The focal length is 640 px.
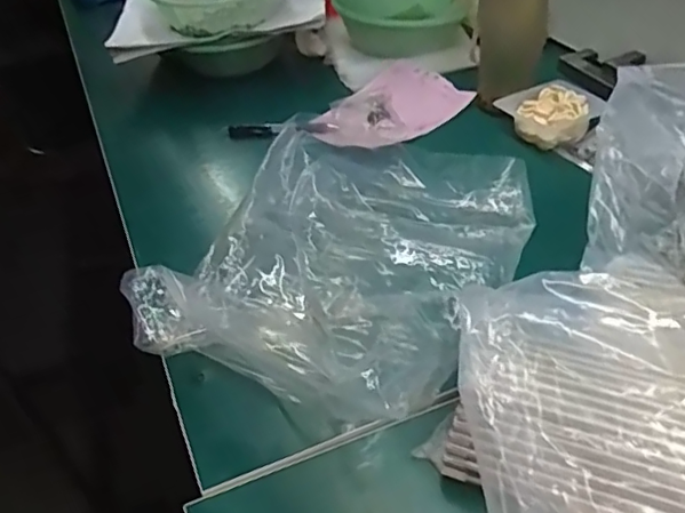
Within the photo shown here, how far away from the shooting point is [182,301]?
0.493m

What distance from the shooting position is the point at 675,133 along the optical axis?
1.712 ft

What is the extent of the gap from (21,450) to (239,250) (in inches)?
32.09

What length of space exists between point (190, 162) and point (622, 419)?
67.6cm

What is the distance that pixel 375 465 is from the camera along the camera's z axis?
430 millimetres

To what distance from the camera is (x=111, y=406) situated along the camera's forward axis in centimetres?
111.4

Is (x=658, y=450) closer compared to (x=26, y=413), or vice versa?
(x=658, y=450)

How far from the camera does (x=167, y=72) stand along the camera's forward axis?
0.872 m

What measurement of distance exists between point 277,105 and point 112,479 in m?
0.758

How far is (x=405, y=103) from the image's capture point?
30.85 inches

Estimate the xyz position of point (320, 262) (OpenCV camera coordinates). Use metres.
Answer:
(-0.020, 0.005, 0.582)

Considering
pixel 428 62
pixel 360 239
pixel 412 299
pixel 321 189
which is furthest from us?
pixel 428 62

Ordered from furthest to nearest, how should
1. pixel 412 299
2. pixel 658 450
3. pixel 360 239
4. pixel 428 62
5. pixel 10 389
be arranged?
pixel 10 389 > pixel 428 62 > pixel 360 239 > pixel 412 299 > pixel 658 450

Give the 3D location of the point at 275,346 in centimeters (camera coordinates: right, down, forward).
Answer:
(-5.4, 7.2, 50.7)

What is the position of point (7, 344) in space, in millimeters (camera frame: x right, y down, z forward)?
(-479, 126, 896)

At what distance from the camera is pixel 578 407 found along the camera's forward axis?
363 mm

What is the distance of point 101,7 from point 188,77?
0.516 meters

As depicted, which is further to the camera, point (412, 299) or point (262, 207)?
point (262, 207)

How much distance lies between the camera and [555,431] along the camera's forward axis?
365mm

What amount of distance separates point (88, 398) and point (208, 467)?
2.480 feet

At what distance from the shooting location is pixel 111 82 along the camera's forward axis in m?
0.874

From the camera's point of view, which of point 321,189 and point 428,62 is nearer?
point 321,189

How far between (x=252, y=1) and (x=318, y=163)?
1.052 feet
